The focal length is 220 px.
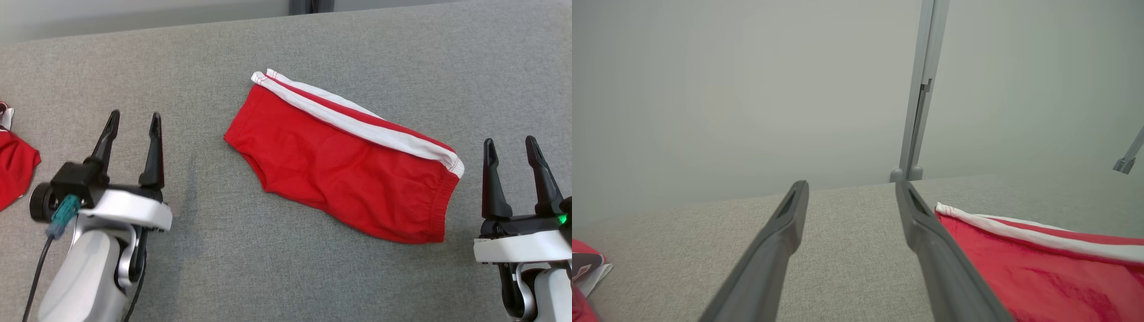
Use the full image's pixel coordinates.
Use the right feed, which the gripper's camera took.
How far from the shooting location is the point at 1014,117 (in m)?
0.698

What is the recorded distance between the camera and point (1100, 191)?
14.71 inches

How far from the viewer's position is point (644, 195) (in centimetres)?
55.6

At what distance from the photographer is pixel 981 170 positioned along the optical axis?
78.2 centimetres

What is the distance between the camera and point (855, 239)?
0.837ft

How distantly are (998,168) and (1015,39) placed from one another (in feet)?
1.370

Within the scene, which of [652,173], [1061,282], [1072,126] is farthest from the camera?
[1072,126]

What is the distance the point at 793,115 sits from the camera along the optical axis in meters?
0.547

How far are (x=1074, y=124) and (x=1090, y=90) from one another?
0.122m

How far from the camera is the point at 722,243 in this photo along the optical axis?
24.9cm

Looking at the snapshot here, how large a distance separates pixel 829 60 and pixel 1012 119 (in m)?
0.604

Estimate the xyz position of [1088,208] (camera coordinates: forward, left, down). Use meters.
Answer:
(0.320, -0.351, 0.056)

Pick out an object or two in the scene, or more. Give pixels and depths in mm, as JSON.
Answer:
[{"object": "garment", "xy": [1041, 264], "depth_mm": 208}]

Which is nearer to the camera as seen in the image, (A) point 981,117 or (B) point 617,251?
(B) point 617,251

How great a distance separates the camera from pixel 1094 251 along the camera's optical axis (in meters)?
0.209

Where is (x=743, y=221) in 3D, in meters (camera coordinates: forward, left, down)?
(0.287, 0.151, 0.065)

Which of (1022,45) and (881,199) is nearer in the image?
(881,199)

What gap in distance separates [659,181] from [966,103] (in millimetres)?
867
